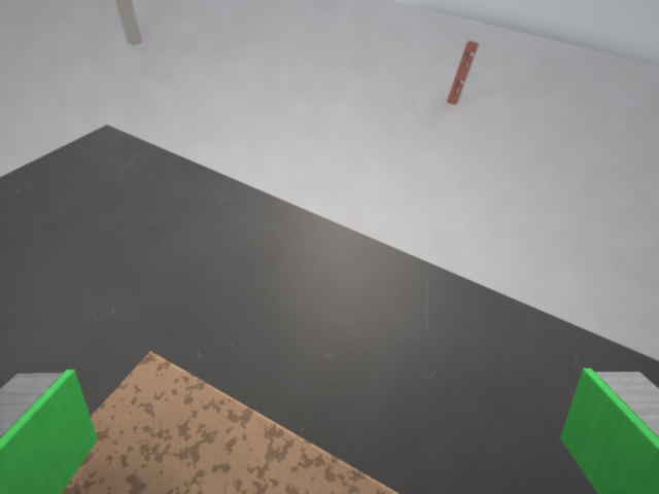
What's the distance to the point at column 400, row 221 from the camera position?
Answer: 155.2 cm
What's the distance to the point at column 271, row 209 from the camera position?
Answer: 21.4 cm
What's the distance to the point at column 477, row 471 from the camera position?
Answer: 13.1 cm
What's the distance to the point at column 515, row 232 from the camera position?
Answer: 157.7 cm
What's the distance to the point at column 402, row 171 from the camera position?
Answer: 180.3 cm
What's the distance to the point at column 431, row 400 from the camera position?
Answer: 14.7 cm
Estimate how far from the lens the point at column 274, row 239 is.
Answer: 19.8 cm
